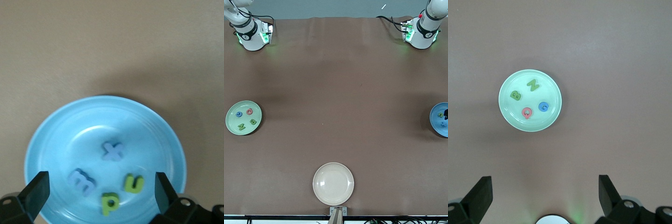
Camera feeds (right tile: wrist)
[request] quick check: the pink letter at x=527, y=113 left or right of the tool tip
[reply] Left
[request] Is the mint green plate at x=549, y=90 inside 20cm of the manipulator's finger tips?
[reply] No
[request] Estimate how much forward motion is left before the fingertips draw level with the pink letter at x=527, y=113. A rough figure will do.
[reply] 17in
